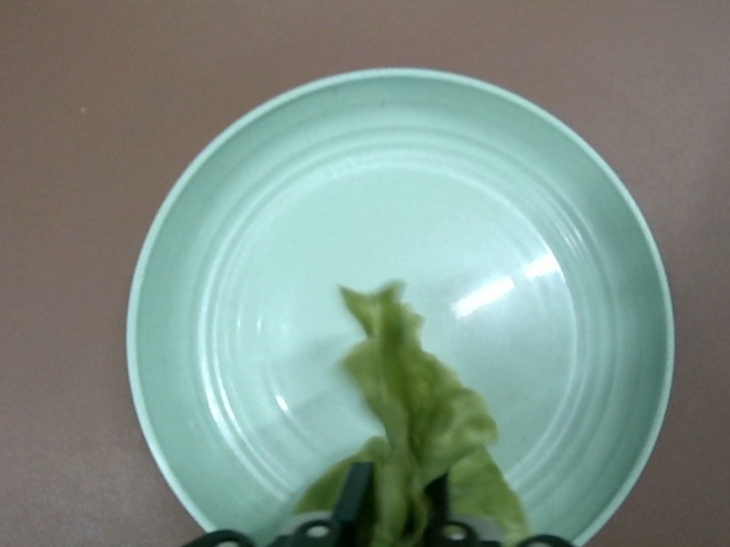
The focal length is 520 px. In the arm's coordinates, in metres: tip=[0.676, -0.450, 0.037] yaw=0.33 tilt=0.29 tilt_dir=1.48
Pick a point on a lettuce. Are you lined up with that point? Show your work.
Lettuce: at (441, 427)
Going straight down, the gripper lands at: (398, 509)
Gap right in the picture ≈ 0.015 m
Gap up in the picture ≈ 0.025 m
Picture right, in the arm's axes = (cos(yaw), sin(yaw)) = (cos(0.33), sin(0.33)) = (0.946, 0.324)
Picture up, in the arm's axes = (-sin(yaw), cos(yaw)) = (-0.324, 0.946)
Move = gap right × picture right + gap up × picture up = 0.015 × (0.946, 0.324) + 0.025 × (-0.324, 0.946) = (0.006, 0.029) m
Goal = tip + move = (0.676, -0.450) + (0.006, 0.029) = (0.682, -0.421) m
Distance to move = √(0.006² + 0.029²) = 0.030 m
Lined up (within 0.02 m)? 0.030 ≥ 0.02, so no
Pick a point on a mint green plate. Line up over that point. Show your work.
Mint green plate: at (429, 180)
Going straight down, the gripper lands at: (398, 509)
Gap right in the picture ≈ 0.016 m
Gap up in the picture ≈ 0.126 m
Picture right, in the arm's axes = (cos(yaw), sin(yaw)) = (cos(0.33), sin(0.33)) = (0.946, 0.324)
Picture up, in the arm's axes = (-sin(yaw), cos(yaw)) = (-0.324, 0.946)
Move = gap right × picture right + gap up × picture up = 0.016 × (0.946, 0.324) + 0.126 × (-0.324, 0.946) = (-0.026, 0.124) m
Goal = tip + move = (0.676, -0.450) + (-0.026, 0.124) = (0.650, -0.326) m
Distance to move = √((-0.026)² + 0.124²) = 0.127 m
Lined up to begin with (within 0.02 m)? 0.127 ≥ 0.02, so no
